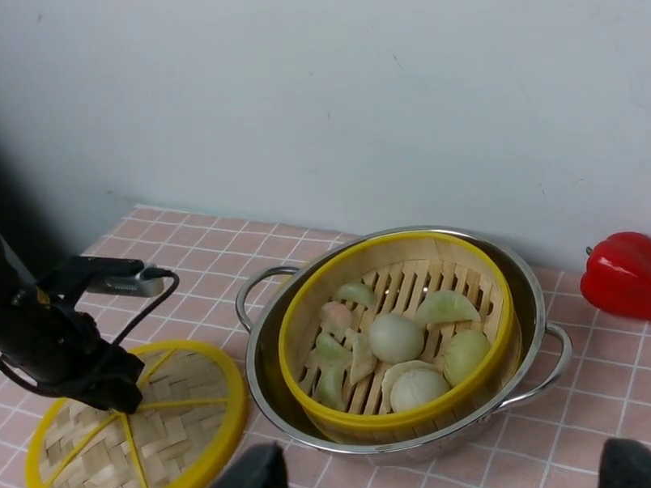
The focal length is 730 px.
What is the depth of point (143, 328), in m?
0.865
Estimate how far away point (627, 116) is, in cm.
63.0
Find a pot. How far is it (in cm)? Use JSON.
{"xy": [408, 451], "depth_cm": 60.3}
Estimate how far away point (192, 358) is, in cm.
77.7
